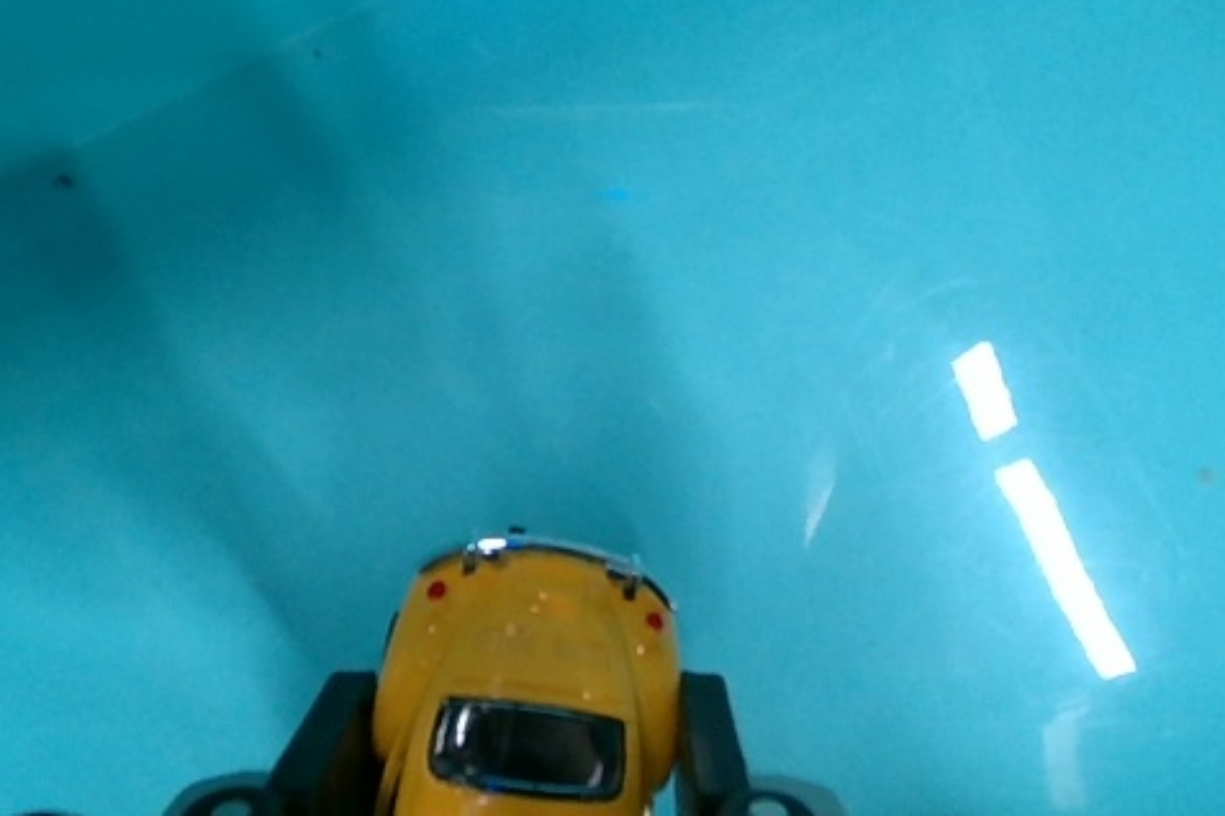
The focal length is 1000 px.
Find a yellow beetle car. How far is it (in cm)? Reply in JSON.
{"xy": [520, 778], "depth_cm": 13.0}
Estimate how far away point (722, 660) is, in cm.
17.9
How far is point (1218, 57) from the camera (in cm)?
15.3
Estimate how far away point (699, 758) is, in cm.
13.0
